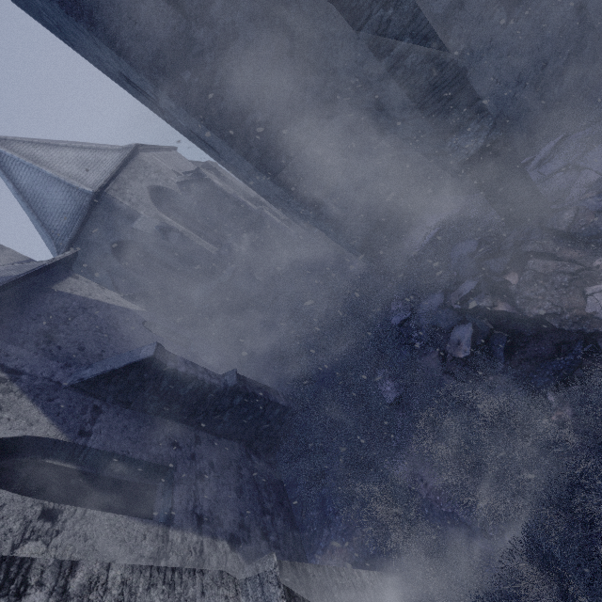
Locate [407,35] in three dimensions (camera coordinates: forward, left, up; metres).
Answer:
(3.67, -1.30, 3.24)

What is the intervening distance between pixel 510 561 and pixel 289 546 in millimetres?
3829

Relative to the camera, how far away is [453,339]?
4906mm

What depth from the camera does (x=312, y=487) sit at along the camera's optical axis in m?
6.08

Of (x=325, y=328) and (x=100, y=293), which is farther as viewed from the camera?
(x=100, y=293)

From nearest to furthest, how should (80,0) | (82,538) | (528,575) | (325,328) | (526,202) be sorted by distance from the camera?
(528,575) < (82,538) < (526,202) < (80,0) < (325,328)

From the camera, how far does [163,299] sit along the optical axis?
476 inches

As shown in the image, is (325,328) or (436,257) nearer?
(436,257)

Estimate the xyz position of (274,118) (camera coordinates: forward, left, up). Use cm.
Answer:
(648, 58, 394)

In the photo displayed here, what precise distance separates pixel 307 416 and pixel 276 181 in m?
5.75

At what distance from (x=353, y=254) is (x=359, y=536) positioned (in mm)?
6585

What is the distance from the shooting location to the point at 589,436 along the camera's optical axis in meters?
3.19

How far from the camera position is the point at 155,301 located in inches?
470

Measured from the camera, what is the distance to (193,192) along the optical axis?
42.7 ft

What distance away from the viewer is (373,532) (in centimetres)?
450

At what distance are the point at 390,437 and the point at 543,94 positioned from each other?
6898mm

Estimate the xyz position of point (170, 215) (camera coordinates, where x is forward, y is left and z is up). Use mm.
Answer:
(12680, 5488, 3586)

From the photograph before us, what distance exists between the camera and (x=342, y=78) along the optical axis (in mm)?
6191

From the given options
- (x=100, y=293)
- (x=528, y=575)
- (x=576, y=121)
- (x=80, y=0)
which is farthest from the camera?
(x=100, y=293)

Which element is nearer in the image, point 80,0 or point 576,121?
point 80,0

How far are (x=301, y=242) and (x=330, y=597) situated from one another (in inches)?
453

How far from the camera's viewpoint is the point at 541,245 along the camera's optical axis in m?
4.46

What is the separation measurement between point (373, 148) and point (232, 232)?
820 centimetres
